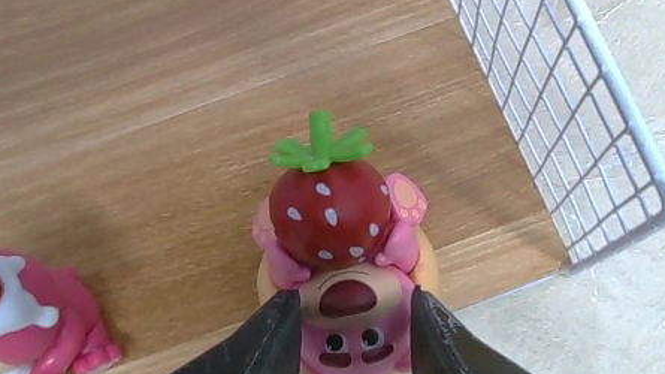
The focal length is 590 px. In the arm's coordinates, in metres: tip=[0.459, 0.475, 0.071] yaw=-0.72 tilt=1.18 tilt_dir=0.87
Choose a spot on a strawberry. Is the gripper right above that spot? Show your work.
Strawberry: pixel (328, 204)
Going straight down, the gripper lands at: (353, 302)
Gap right in the image ≈ -0.004 m
Gap up in the image ≈ 0.019 m
Image right, in the arm's axes = (cos(yaw), sin(yaw)) = (cos(-0.72), sin(-0.72)) = (0.752, -0.659)
Image up, in the arm's axes = (-sin(yaw), cos(yaw)) = (0.659, 0.752)
Move = gap right × image right + gap up × image up = -0.004 × (0.752, -0.659) + 0.019 × (0.659, 0.752) = (0.010, 0.017) m
Target = tip + move = (0.459, 0.475) + (0.010, 0.017) = (0.469, 0.492) m
Distance to move = √(0.010² + 0.017²) = 0.01972 m
Lined up (within 0.02 m)? 0.01972 < 0.02, so yes
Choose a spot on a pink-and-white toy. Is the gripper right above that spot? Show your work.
Pink-and-white toy: pixel (3, 323)
Going straight down, the gripper lands at: (353, 302)
Gap right in the image ≈ -0.081 m
Gap up in the image ≈ -0.007 m
Image right, in the arm's axes = (cos(yaw), sin(yaw)) = (cos(-0.72), sin(-0.72)) = (0.752, -0.659)
Image up, in the arm's axes = (-sin(yaw), cos(yaw)) = (0.659, 0.752)
Move = gap right × image right + gap up × image up = -0.081 × (0.752, -0.659) + (-0.007) × (0.659, 0.752) = (-0.066, 0.048) m
Target = tip + move = (0.459, 0.475) + (-0.066, 0.048) = (0.393, 0.523) m
Distance to move = √((-0.066)² + 0.048²) = 0.082 m
Lined up (within 0.02 m)? 0.082 ≥ 0.02, so no
